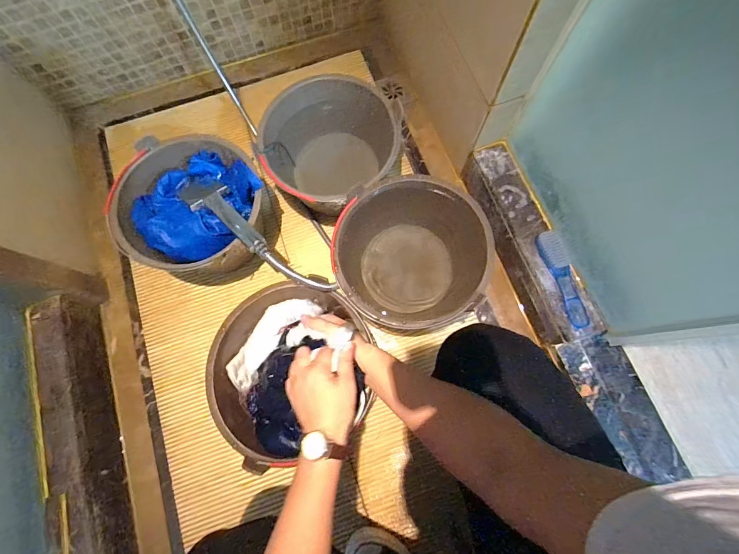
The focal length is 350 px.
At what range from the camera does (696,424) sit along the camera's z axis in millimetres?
700

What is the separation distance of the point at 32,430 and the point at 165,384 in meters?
0.215

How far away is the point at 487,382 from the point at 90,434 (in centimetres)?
73.1

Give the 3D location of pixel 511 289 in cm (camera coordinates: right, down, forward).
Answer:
(31.9, 2.8, 80.4)

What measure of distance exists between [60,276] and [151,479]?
1.487ft

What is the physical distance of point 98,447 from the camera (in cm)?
66.7

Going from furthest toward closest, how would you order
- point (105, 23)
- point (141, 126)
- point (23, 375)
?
point (141, 126)
point (105, 23)
point (23, 375)

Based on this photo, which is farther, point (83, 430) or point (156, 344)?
point (156, 344)

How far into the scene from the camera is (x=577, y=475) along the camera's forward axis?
31.1 cm

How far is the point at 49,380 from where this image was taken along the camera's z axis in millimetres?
650

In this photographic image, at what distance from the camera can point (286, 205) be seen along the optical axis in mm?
848

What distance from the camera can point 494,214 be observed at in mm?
774

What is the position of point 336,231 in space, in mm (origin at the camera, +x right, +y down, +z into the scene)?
(-60, -81, 629)

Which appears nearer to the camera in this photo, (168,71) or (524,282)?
(524,282)

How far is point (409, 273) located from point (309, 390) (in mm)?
373

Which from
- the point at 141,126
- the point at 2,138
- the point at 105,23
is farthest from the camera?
the point at 141,126

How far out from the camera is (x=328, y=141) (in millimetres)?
807

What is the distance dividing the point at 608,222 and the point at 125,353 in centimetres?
98.8

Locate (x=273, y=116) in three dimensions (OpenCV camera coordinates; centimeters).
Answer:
(-19.6, -32.8, 71.5)

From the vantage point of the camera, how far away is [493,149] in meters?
0.768

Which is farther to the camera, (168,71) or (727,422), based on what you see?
(168,71)

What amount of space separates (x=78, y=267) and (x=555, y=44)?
1027 millimetres

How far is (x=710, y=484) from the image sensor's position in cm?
22.1
